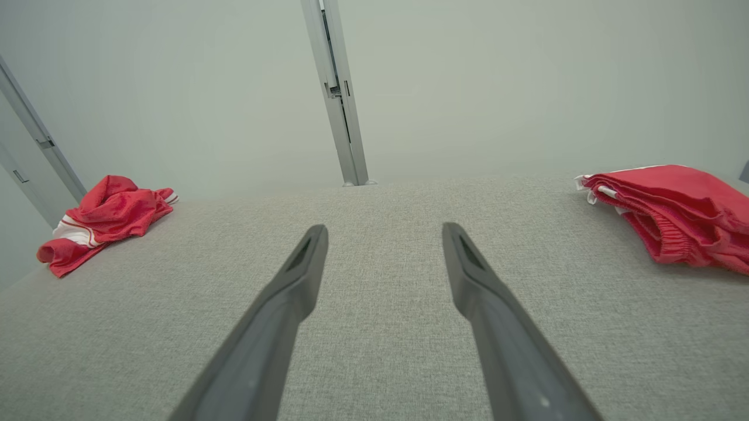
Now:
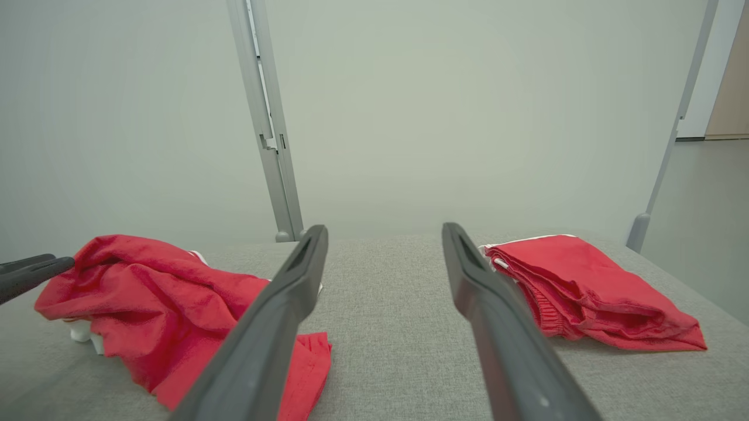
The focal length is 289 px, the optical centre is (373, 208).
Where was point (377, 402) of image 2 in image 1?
hidden
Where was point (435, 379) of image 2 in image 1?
[539, 300]
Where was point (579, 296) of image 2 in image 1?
[714, 214]
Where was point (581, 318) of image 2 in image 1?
[714, 239]
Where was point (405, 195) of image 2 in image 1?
[474, 139]
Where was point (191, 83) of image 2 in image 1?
[256, 34]
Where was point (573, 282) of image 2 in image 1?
[707, 199]
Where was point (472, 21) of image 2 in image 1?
out of view
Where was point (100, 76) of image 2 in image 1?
[174, 36]
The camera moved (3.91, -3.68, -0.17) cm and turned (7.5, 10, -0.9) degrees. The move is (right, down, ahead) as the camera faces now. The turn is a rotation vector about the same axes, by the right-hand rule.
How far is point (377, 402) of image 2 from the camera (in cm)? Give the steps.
Match in image 1: hidden, so can't triangulate
Depth ≈ 22.0 cm
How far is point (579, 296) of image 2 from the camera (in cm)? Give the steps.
Match in image 1: (714, 214)
Lens distortion: too large to triangulate
Depth ≈ 23.5 cm
